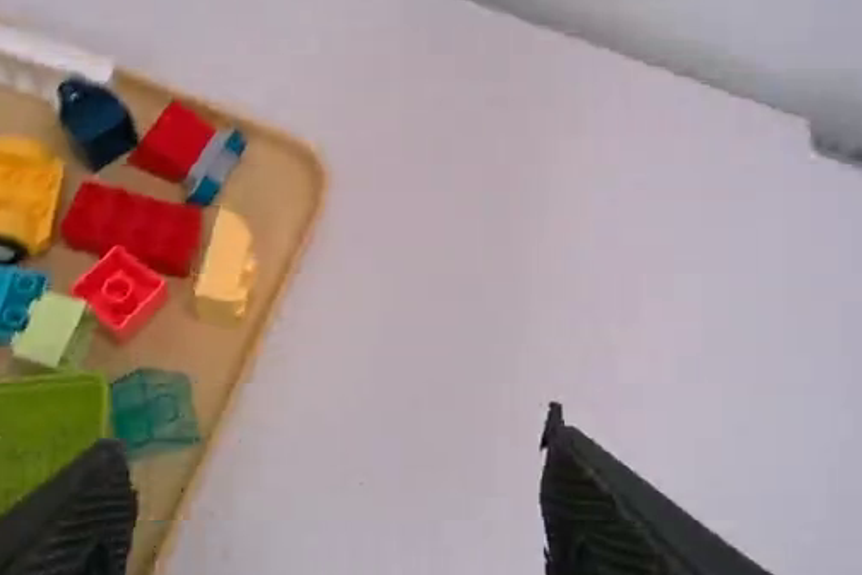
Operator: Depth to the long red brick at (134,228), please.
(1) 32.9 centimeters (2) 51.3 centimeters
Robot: (1) 32.9 centimeters
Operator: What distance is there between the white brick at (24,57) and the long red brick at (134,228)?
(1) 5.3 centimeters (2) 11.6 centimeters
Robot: (2) 11.6 centimeters
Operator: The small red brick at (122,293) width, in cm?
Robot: 3.2 centimeters
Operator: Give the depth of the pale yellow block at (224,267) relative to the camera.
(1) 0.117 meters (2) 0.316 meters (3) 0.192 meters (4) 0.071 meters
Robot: (2) 0.316 meters
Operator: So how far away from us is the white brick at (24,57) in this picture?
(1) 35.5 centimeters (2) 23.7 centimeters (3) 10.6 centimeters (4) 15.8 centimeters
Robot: (1) 35.5 centimeters
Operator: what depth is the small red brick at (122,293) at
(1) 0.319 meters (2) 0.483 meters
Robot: (1) 0.319 meters
